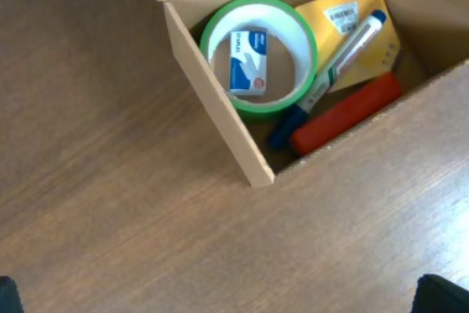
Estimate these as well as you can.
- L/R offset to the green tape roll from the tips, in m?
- right 0.028 meters
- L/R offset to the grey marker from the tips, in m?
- right 0.107 meters
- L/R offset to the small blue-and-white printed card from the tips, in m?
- right 0.023 meters
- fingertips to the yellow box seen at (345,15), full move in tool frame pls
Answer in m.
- right 0.105 meters, then up 0.028 meters, then forward 0.286 meters
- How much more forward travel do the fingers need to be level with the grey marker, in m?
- 0.264 meters
